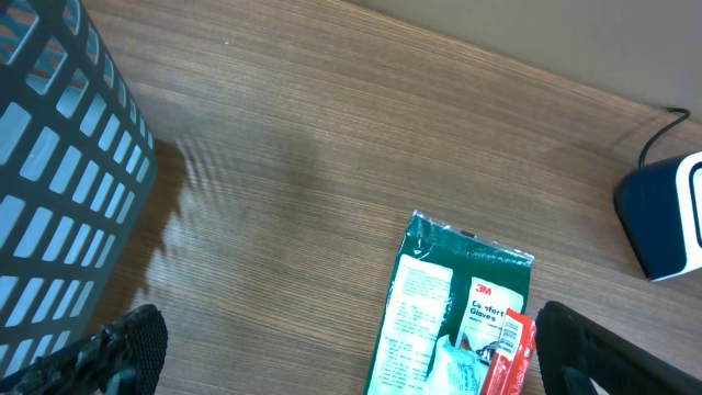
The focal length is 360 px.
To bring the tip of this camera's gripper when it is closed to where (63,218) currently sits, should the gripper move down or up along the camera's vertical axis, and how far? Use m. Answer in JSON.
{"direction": "up", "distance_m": 0.022}

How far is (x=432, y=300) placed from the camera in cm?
33.0

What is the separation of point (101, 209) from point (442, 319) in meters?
0.289

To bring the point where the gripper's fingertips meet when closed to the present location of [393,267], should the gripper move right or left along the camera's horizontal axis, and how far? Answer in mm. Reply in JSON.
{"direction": "right", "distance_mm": 41}

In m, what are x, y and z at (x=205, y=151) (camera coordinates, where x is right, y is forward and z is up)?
(-0.147, 0.357, 0.047)

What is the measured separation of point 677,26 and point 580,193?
0.616 feet

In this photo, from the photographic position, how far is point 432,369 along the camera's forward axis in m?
0.310

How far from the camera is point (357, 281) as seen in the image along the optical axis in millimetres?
341

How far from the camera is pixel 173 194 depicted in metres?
0.340

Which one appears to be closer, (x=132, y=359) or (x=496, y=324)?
(x=132, y=359)

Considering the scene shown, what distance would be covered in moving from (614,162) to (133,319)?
1.666 ft

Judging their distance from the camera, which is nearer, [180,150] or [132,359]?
[132,359]

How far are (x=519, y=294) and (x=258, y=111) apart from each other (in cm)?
32.5

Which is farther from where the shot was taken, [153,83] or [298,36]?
[298,36]

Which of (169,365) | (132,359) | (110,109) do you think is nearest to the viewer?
(132,359)

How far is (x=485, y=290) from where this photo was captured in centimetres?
34.0

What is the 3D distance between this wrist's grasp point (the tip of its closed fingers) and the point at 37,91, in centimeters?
18.1

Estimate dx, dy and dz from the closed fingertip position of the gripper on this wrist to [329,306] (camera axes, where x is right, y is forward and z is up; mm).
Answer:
(-20, 235, -67)

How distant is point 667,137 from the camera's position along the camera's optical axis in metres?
0.447

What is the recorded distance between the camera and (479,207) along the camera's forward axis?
1.253 ft

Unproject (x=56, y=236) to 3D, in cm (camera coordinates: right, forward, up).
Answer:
(-17.2, 20.5, -2.2)

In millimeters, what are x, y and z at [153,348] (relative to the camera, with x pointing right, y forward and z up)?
(-48, 85, -36)

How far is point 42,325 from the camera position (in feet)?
0.725

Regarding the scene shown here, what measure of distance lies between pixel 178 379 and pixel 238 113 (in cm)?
25.5

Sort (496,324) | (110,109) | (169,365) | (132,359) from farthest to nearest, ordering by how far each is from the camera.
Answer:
1. (496,324)
2. (169,365)
3. (110,109)
4. (132,359)

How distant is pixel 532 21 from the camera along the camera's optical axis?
0.397 metres

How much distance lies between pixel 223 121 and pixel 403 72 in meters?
0.212
